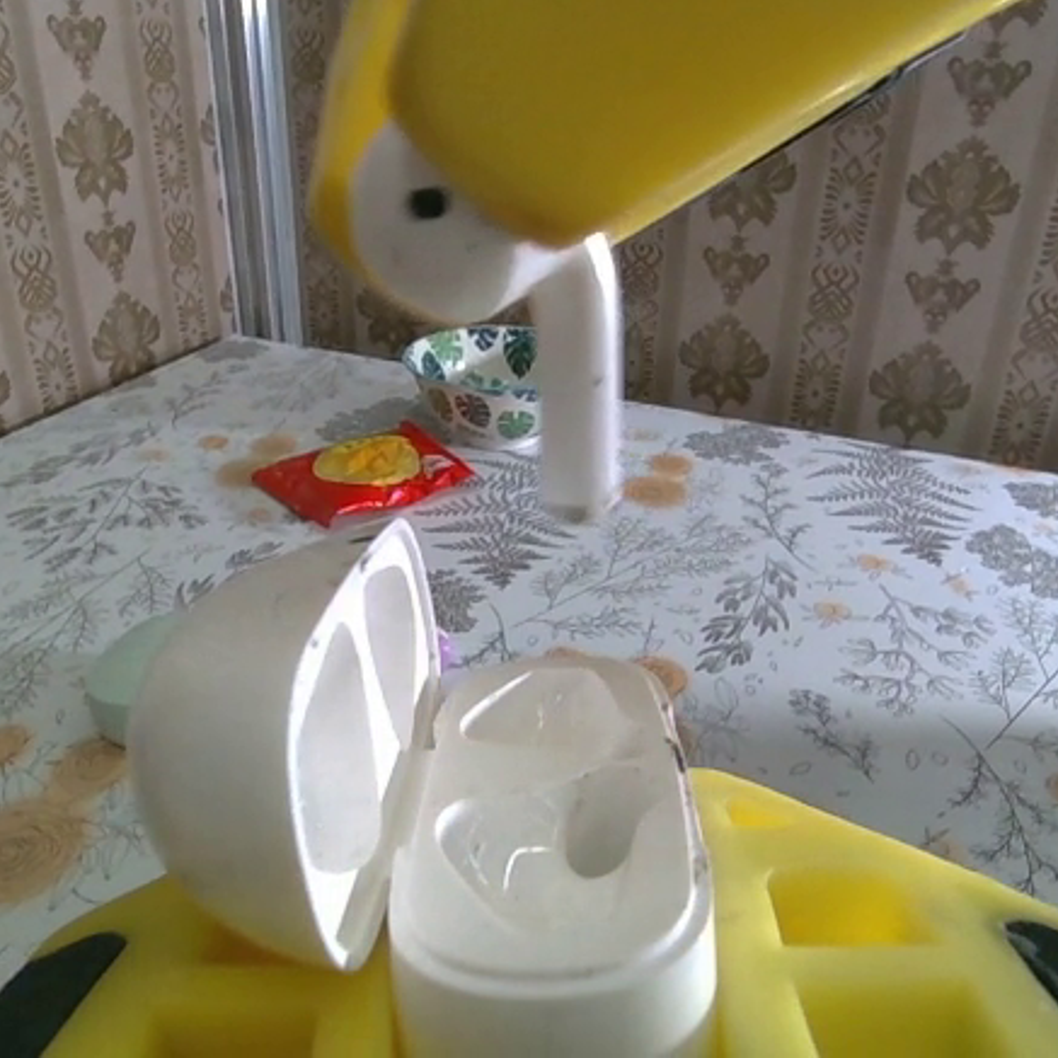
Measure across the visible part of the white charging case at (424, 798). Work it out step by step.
Real span ≈ 3.9 cm
Opposite edges: (167, 640), (716, 978)
Span in the image = √((716 − 167)² + (978 − 640)²) = 645 px
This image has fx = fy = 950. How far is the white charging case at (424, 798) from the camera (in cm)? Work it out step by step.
Depth = focal length × real span ÷ span in the image = 950 × 3.9 ÷ 645 = 5.7 cm
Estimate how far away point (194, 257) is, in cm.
75.4
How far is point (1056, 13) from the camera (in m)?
0.55
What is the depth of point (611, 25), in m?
0.05
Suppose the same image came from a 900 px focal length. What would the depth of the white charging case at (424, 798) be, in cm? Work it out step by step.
Depth = focal length × real span ÷ span in the image = 900 × 3.9 ÷ 645 = 5.4 cm
